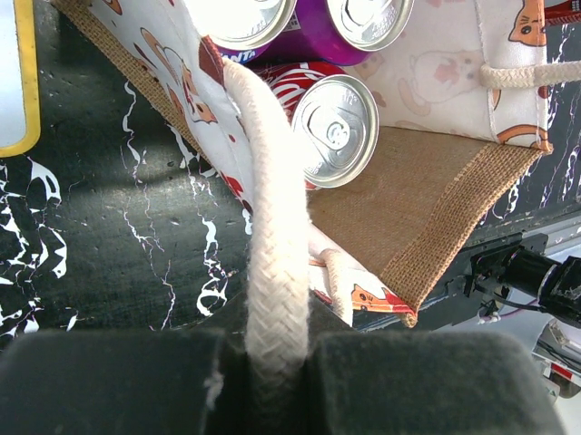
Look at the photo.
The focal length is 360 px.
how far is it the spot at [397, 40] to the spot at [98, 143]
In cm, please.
Just about 20.2 centimetres.
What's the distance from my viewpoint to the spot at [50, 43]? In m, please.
Somewhere near 0.195 metres.
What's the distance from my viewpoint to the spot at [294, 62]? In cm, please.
Its depth is about 17.6 centimetres.
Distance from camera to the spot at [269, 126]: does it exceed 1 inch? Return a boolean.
True
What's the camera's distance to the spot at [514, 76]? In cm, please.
Somewhere near 18.7 centimetres.
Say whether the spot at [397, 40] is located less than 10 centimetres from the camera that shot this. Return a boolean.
False
